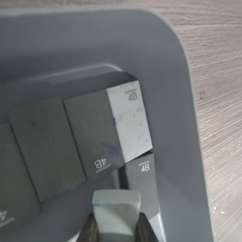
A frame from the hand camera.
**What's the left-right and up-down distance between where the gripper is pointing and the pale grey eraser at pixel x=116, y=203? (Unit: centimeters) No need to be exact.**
right 0 cm / up 3 cm

